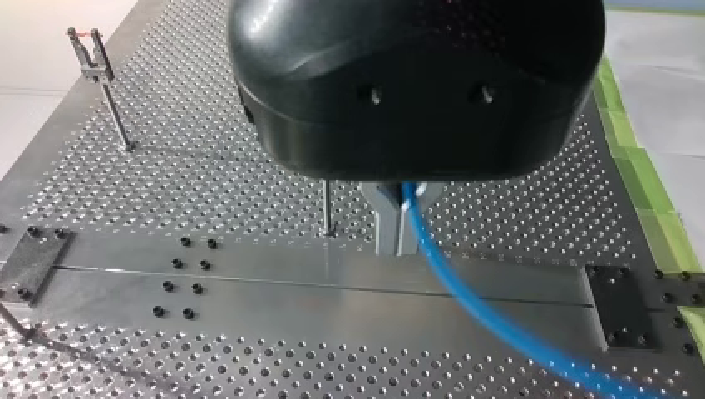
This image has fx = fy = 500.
Of the spot at 463,253 and the spot at 50,100, the more remote from the camera is the spot at 50,100.
The spot at 463,253 and the spot at 215,147 are thirty-six centimetres apart.
The spot at 403,300 is at a depth of fifty-three centimetres.
The camera is separated from the spot at 215,147 by sixty-eight centimetres.
In the real scene, the spot at 662,228 and the spot at 113,17 are separated by ninety-five centimetres, point to point.
From the look of it, the spot at 226,253 is fifty-seven centimetres from the camera.
The real-world distance between the spot at 50,100 and the spot at 226,253 is approximately forty-four centimetres.
Relative to the camera, the spot at 662,228 sits at a depth of sixty-one centimetres.
